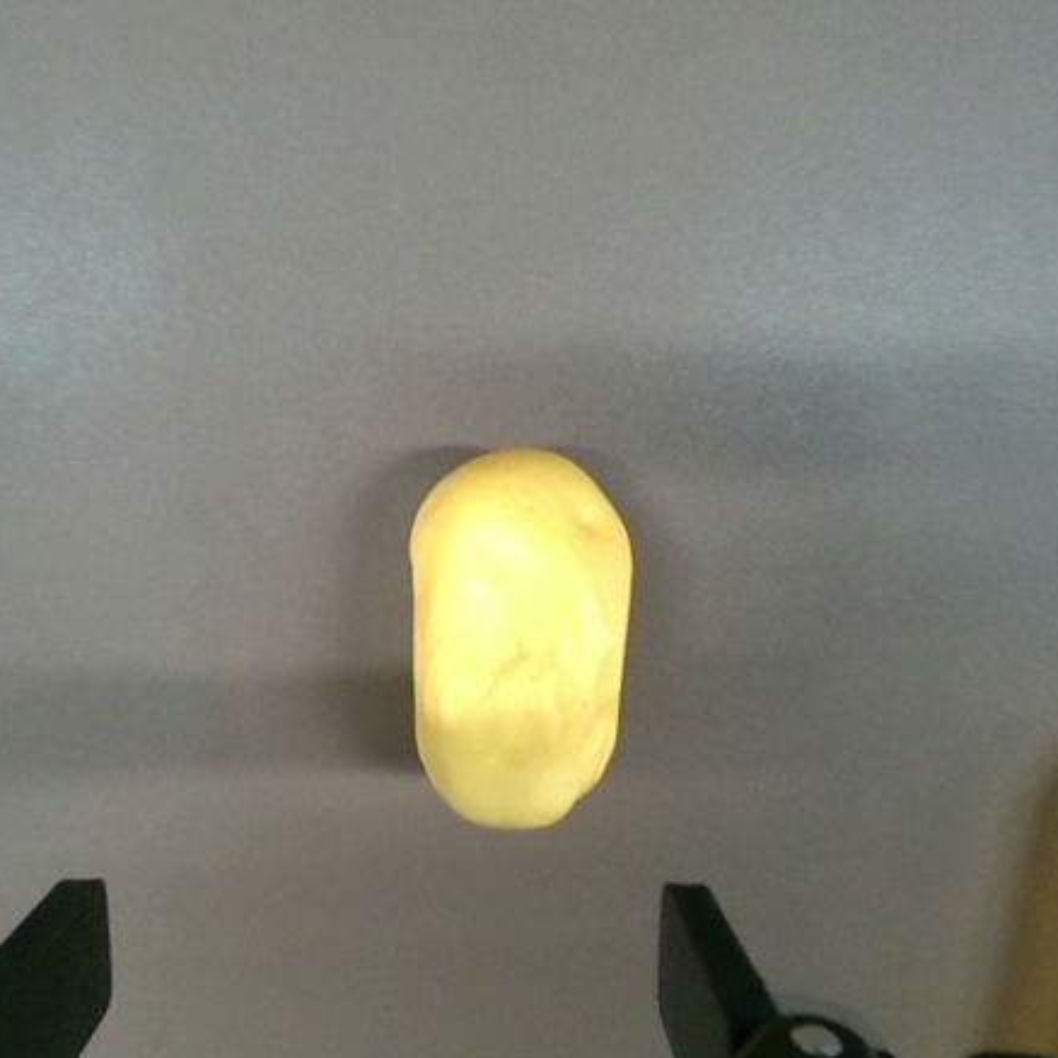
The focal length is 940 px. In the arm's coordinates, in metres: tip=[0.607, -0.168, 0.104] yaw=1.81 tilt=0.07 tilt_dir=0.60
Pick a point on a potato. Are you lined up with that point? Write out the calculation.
Potato: at (520, 636)
Spot straight below the gripper: (399, 752)
Error right in the image ≈ 0.028 m
Error up in the image ≈ 0.045 m
Image right, in the arm's axes = (cos(yaw), sin(yaw)) = (cos(1.81), sin(1.81)) = (-0.237, 0.972)
Image up, in the arm's axes = (-sin(yaw), cos(yaw)) = (-0.972, -0.237)
Move = error right × image right + error up × image up = 0.028 × (-0.237, 0.972) + 0.045 × (-0.972, -0.237) = (-0.050, 0.017) m
New position = tip + move = (0.607, -0.168) + (-0.050, 0.017) = (0.557, -0.151) m
Distance to move = √((-0.050)² + 0.017²) = 0.053 m
Lined up (within 0.02 m)? 0.053 ≥ 0.02, so no
